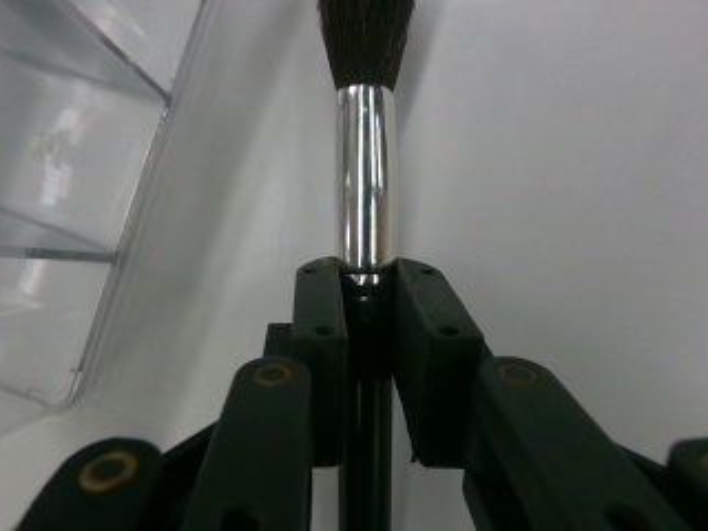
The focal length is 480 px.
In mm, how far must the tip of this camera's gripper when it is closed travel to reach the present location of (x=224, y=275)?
34

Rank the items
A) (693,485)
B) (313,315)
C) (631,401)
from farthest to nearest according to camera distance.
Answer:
(631,401) → (313,315) → (693,485)

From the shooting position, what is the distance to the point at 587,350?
112 mm

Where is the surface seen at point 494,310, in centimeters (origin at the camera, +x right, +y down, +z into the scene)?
(3.2, 1.0, 11.2)

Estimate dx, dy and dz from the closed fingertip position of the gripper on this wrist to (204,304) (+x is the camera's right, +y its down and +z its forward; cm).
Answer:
(-3.9, 0.2, 0.0)

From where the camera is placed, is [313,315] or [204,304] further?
[204,304]

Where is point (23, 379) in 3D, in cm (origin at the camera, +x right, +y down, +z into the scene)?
(-8.3, 2.9, 11.5)

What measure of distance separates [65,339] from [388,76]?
97mm

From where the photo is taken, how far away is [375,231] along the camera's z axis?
3.67 inches

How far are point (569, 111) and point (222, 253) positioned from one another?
8.7cm

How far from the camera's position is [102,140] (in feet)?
0.377

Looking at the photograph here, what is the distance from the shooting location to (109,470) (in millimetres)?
52

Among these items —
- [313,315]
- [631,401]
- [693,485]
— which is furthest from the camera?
[631,401]

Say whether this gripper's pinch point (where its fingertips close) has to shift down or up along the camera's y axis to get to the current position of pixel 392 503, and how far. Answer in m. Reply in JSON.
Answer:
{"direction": "down", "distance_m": 0.046}

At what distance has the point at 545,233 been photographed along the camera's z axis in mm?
112

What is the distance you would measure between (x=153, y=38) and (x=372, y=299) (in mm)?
85

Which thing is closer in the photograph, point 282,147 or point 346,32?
point 346,32

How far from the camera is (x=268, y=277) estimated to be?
0.373ft

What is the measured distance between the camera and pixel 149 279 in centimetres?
11.4

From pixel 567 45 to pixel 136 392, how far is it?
13.1 cm

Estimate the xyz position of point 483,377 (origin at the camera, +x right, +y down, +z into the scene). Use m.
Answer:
(0.017, 0.015, 0.065)

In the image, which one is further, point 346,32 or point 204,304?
point 204,304

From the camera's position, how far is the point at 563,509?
4.5 centimetres

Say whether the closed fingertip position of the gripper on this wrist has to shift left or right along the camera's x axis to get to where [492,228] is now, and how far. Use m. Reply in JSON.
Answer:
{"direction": "right", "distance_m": 0.029}

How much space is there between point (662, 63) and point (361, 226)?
8.1cm

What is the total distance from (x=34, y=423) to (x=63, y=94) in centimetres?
8.3

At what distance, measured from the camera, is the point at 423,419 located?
73 millimetres
